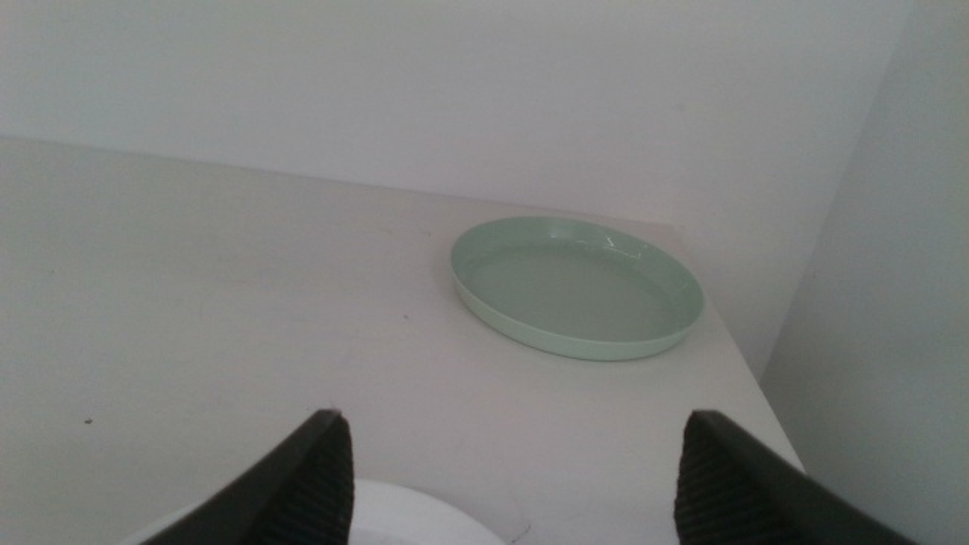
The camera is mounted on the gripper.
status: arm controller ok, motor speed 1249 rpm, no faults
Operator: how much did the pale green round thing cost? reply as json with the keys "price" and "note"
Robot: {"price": null, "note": "can't tell the price from a photo"}
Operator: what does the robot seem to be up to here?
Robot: probably moving dishes around
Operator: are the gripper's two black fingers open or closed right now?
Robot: the fingers are open, with a wide gap between them.
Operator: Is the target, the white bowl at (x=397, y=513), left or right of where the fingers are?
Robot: Left.
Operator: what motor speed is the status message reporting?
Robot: 1249 rpm
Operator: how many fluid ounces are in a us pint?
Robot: 16 fluid ounces
